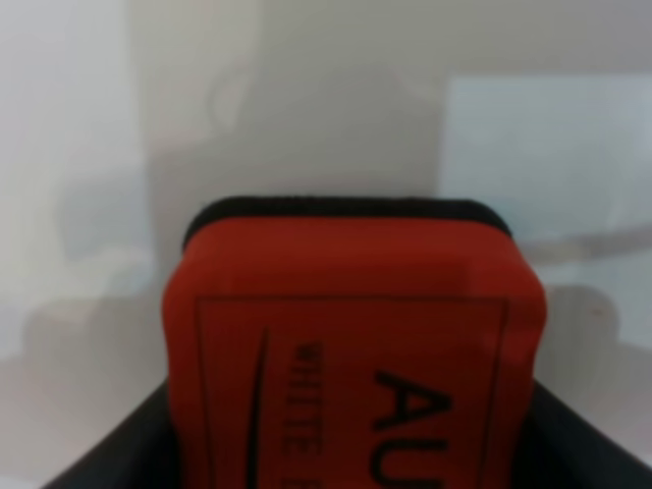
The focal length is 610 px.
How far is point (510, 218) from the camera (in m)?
0.113
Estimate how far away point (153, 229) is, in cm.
11.1
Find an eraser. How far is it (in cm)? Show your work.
Position in the image: (351, 378)
Edge pixels: (168, 351), (536, 351)
Apparent size = 536 − 168 = 368 px
Physical size ≈ 5.5 cm
Distance from the camera = focal length × physical size / apparent size = 610 × 5.5 / 368 = 9.1 cm
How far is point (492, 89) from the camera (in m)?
0.102
